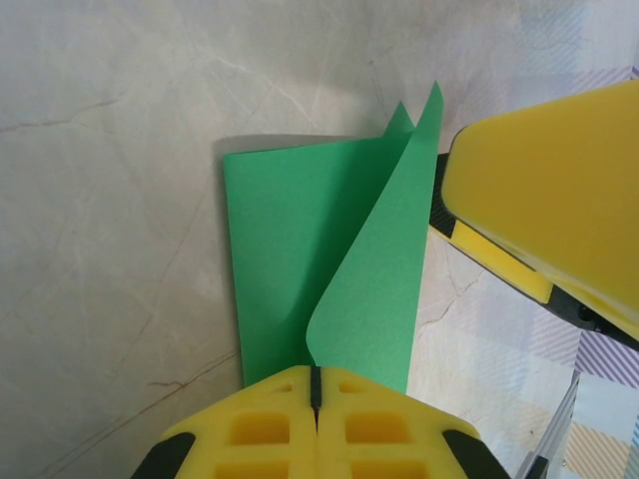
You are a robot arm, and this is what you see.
1. does the gripper need to shift left to line up with the paper plane at column 379, row 269
No
2. Going 1 centimeter along the direction the fingers point: short of the paper plane at column 379, row 269 still?
Yes
3. wrist camera: gripper needs up or down to point at the paper plane at column 379, row 269?
Up
